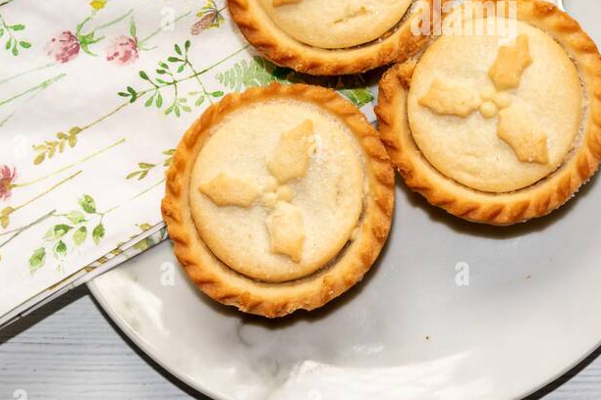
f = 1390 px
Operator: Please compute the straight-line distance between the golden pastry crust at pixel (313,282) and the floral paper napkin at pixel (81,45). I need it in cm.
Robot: 9.4 centimeters
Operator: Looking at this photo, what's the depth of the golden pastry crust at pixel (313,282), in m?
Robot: 0.384 meters
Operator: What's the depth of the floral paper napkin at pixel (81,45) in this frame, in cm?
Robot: 39.1 centimeters
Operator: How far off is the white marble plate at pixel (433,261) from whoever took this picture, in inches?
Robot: 15.5 inches
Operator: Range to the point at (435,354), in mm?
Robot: 388 millimeters
